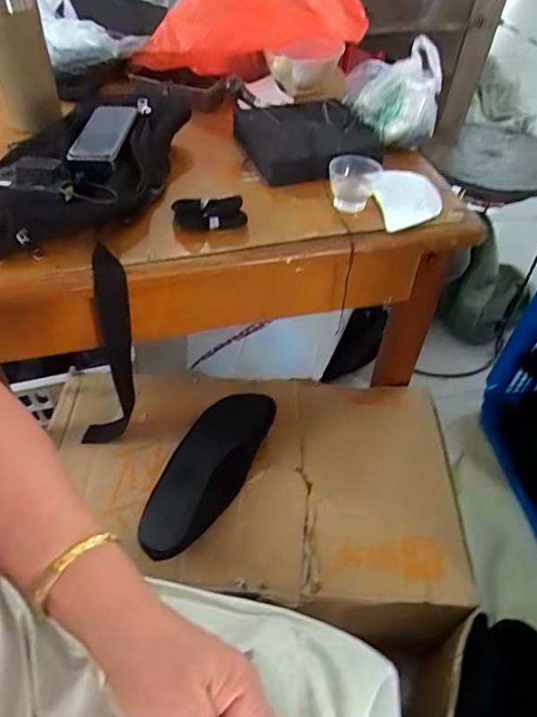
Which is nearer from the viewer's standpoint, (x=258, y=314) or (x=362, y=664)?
(x=362, y=664)

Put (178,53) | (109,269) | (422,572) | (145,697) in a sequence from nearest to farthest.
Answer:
(145,697) < (109,269) < (422,572) < (178,53)

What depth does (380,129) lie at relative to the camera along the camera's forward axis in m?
0.67

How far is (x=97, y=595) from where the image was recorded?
0.29 meters

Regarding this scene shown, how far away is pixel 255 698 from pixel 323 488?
0.40 meters

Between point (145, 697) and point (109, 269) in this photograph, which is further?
point (109, 269)

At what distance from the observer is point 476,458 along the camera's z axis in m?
1.07

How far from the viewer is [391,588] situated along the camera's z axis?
603 mm

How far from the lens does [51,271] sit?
51.2 cm

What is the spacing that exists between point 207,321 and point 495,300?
906 millimetres

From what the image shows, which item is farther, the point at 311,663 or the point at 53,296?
the point at 53,296

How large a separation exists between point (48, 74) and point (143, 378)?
414mm

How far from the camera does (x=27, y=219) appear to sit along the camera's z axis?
52.3cm

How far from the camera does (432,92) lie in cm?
64.0

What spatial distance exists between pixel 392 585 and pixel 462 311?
778mm

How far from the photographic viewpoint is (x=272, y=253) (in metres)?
0.55

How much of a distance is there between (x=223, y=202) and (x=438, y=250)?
246 mm

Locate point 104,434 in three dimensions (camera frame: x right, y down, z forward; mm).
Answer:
(-221, 103, 707)

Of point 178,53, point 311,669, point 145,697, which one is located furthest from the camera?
point 178,53

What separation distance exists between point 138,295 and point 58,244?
0.301ft

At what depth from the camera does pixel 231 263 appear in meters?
0.55

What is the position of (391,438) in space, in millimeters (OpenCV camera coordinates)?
(164, 107, 705)

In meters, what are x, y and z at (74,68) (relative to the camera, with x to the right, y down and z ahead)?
(-0.286, -0.427, 0.778)
